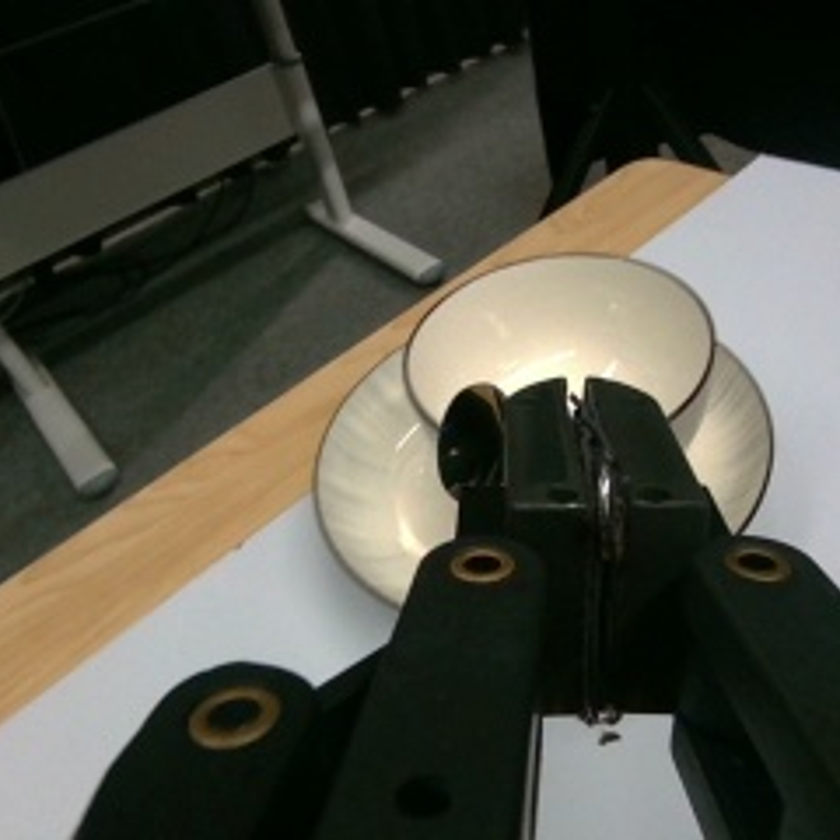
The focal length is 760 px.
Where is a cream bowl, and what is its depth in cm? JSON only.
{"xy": [572, 316], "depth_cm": 31.7}
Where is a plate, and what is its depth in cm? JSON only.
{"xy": [386, 509], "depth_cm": 30.7}
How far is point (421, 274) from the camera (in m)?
1.528
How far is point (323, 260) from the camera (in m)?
1.692
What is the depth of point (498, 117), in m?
2.106
